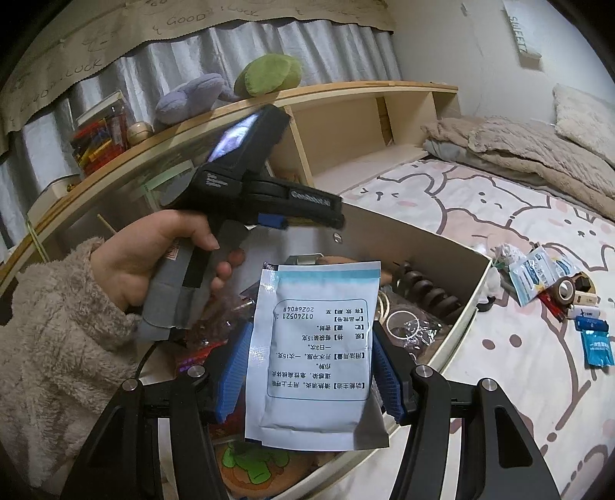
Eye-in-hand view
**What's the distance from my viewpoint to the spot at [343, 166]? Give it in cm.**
80.4 centimetres

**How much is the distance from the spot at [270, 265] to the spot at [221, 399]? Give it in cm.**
8.4 centimetres

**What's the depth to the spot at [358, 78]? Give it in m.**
0.819 metres

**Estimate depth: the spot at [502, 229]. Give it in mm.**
377 millimetres

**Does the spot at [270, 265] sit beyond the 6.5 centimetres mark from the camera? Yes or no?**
Yes

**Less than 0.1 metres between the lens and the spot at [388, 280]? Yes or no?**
No

